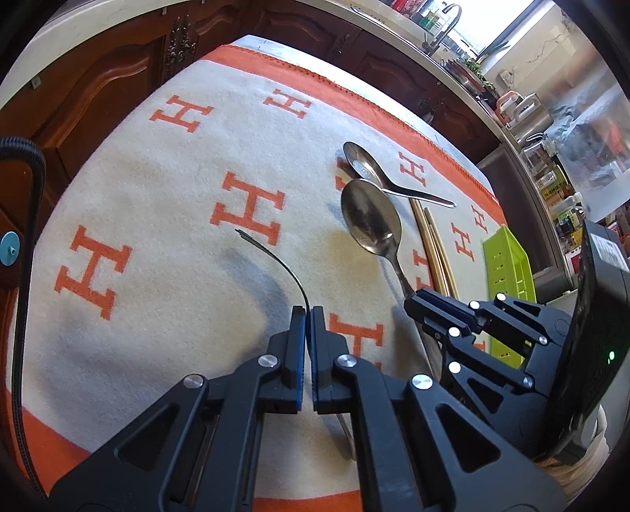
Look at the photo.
What's the distance to point <347, 292> from the camera position? Answer in inches. A rough figure will do. Tell me briefly.
It's 7 in away.

Of point <315, 242> and point <275, 65>, which sits deeper in the scene? Tell me briefly.
That's point <275, 65>.

closer one? point <291, 118> / point <348, 85>
Tell me briefly.
Point <291, 118> is closer to the camera.

Estimate the distance between the camera and point <503, 309>. Answer in inches. A rough figure will do. Tell me briefly.
Roughly 5 in from the viewpoint.

How much is the distance from point <503, 309> to point <348, 85>? Answer in inches. A rough figure will do. Tell me briefly.
Estimated: 15 in.

What's the depth of point <214, 170> in this frame? Answer in inches. A rough figure will do. Tell me briefly.
Looks like 6 in.

Let me check the distance from point <347, 292> to point <291, 118>. Answer in inches. A rough figure will do. Tell me briefly.
Around 7 in.

